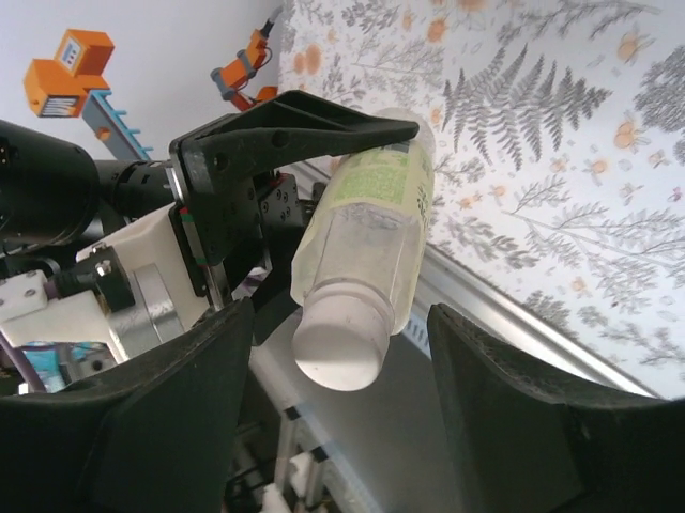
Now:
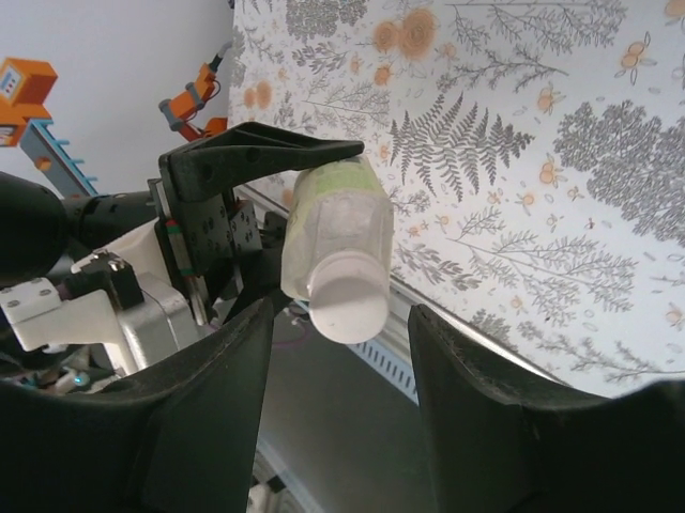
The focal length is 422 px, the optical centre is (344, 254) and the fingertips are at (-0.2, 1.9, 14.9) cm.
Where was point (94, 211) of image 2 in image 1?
[129, 178]
